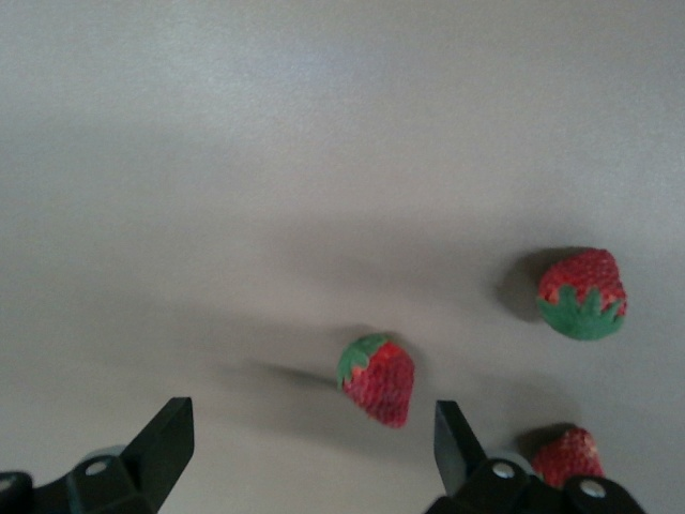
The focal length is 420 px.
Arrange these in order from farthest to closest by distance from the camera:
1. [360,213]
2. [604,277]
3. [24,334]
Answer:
[24,334] > [360,213] > [604,277]

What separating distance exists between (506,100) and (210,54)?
119 millimetres

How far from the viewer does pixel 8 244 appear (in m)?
0.19

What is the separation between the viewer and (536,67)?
0.16m

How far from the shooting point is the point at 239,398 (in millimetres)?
201

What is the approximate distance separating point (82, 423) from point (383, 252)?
7.05 inches

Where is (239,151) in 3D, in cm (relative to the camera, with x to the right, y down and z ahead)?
(-4.5, -4.5, 17.4)

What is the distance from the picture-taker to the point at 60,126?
178 millimetres

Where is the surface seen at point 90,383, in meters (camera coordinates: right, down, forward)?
(-0.128, 0.063, 0.206)

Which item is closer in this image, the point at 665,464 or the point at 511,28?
the point at 511,28

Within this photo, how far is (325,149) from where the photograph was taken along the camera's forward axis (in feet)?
0.56

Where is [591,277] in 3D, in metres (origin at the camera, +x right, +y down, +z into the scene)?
(0.090, 0.007, 0.150)

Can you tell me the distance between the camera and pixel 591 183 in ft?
0.54

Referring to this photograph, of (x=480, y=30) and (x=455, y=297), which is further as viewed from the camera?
(x=455, y=297)

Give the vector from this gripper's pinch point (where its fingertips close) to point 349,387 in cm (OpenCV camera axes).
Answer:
(1.3, -0.7, 0.6)

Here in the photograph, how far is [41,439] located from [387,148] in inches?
9.12

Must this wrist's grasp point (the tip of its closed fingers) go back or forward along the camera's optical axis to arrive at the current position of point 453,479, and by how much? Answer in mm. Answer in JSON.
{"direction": "back", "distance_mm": 41}

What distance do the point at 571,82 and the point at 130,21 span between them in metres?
0.18

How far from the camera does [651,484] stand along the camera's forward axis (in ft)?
0.63

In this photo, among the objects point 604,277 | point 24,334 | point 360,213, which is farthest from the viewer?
point 24,334

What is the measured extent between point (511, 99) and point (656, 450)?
17.2 centimetres

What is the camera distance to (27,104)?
6.96 inches

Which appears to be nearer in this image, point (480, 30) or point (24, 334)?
point (480, 30)

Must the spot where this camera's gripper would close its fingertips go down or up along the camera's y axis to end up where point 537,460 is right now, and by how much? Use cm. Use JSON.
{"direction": "down", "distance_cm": 3.1}

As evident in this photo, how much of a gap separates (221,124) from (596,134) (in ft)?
0.49

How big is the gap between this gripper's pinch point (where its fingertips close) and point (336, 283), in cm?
5.3

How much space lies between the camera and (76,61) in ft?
0.56
